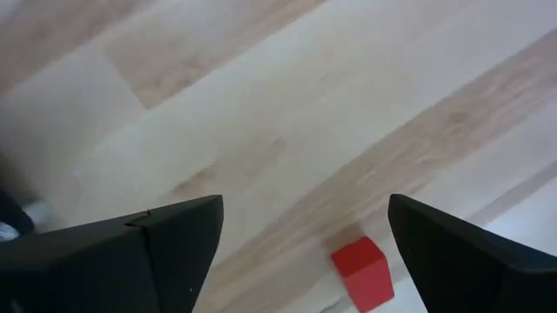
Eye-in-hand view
Input: How much reach is still needed along the approach axis to get level with the block @ (359,260)? A rough figure will do. Write numbers in words.
Output: six centimetres
Input: Can you confirm the jaws are lined up with the block @ (359,260) to within 5 centimetres?
Output: no
